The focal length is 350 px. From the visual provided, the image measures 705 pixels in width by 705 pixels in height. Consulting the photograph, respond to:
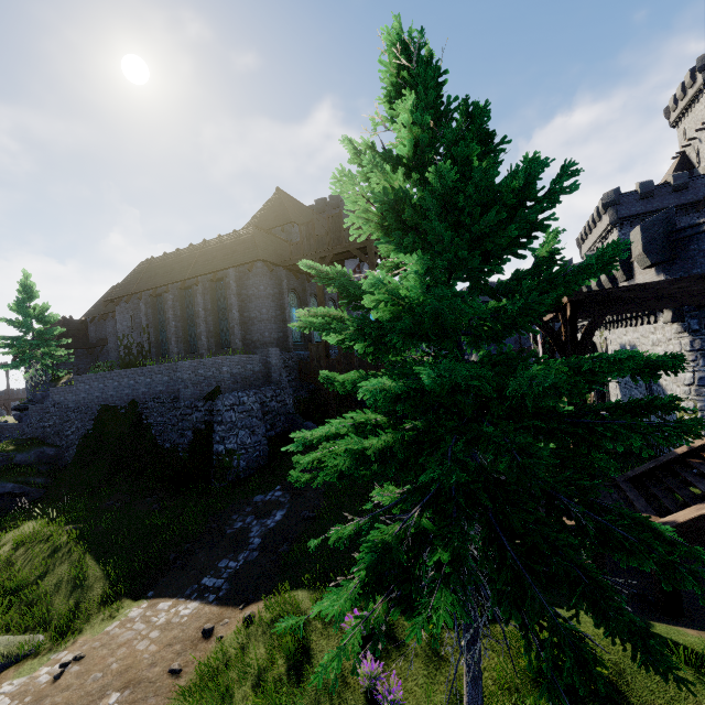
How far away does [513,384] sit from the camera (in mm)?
3328

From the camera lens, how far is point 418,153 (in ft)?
14.1

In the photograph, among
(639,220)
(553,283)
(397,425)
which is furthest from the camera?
(639,220)

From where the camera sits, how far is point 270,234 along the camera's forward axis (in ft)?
84.1

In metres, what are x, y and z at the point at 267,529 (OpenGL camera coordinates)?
(-2.98, -6.18, -12.32)

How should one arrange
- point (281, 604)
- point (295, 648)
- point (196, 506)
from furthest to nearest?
point (196, 506) > point (281, 604) > point (295, 648)

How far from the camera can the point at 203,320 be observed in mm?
24281

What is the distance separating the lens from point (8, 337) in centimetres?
2652

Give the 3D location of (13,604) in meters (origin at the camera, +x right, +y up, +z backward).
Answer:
(-11.12, -8.26, -11.57)

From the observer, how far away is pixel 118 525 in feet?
47.2

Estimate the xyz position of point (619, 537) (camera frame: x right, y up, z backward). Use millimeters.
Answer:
(2809, -1940, -3707)

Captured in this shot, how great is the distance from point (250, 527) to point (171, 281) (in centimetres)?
1954

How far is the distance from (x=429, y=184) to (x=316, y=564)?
9907mm

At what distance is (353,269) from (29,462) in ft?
80.9

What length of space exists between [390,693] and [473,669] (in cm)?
178

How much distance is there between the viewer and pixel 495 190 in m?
3.63

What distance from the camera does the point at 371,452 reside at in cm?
350

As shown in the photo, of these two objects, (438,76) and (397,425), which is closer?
(397,425)

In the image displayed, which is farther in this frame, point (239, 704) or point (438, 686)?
point (239, 704)

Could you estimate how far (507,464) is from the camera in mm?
2941

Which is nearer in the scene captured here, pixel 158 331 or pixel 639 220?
pixel 158 331

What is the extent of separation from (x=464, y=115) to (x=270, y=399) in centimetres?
1708

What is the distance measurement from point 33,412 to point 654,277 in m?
39.2
